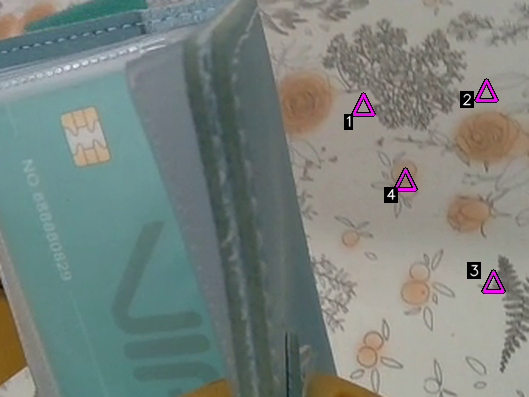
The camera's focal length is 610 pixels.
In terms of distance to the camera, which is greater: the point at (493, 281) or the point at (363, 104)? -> The point at (363, 104).
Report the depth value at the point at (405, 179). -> About 304 mm.
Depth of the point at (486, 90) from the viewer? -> About 301 mm.
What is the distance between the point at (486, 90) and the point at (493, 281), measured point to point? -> About 96 mm.
